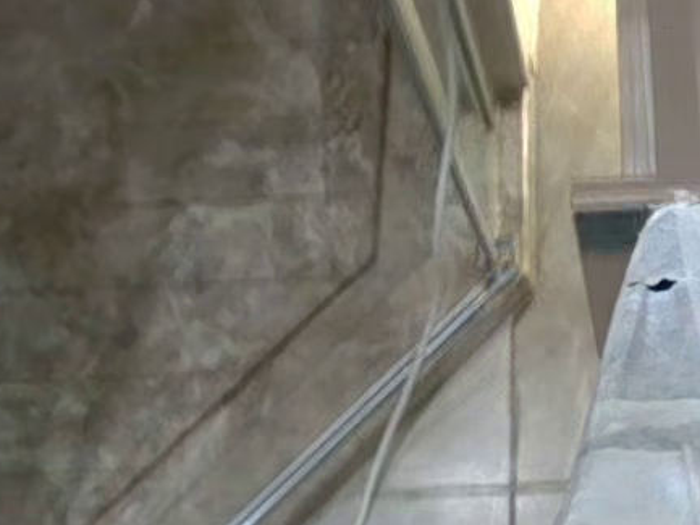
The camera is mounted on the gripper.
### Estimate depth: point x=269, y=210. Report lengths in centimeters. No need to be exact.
97 cm.

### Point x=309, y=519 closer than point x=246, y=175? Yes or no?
Yes.

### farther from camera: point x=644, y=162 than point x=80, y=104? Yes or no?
No.

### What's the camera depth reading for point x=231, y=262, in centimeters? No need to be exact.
95 cm.

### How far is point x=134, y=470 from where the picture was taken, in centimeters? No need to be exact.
89 cm.

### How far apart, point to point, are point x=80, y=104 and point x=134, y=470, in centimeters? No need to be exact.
36 cm.

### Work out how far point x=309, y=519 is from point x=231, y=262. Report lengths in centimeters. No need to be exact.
23 cm.

